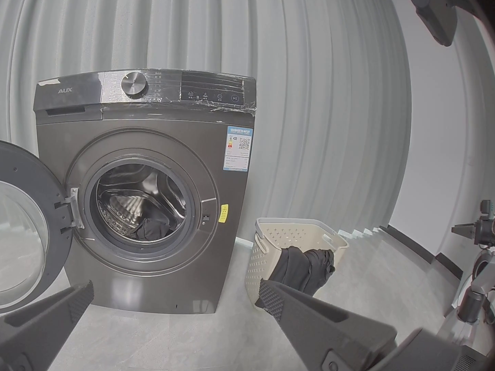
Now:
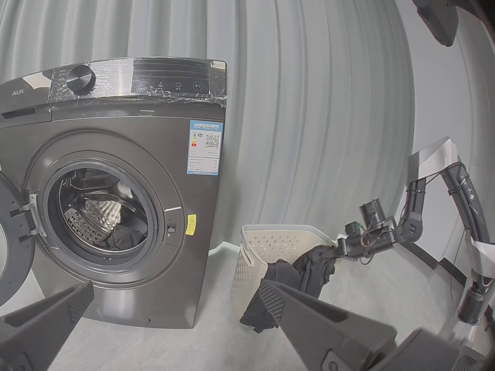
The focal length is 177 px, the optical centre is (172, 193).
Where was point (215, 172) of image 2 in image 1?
[245, 169]
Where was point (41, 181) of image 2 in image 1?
[85, 175]
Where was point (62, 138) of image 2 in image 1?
[111, 135]
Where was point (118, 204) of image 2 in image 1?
[142, 199]
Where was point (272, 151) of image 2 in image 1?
[279, 152]
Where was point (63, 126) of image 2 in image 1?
[114, 125]
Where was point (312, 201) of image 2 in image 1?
[315, 198]
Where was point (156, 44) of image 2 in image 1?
[176, 50]
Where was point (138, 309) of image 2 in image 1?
[167, 295]
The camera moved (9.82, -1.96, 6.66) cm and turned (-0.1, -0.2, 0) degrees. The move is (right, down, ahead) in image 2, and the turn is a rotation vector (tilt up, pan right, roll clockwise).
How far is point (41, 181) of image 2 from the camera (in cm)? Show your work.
Match in image 1: (85, 175)
Lens distortion: too large to triangulate
Depth ≈ 39.6 cm
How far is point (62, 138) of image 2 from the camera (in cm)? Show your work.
Match in image 1: (111, 135)
Lens distortion: too large to triangulate
Depth ≈ 35.5 cm
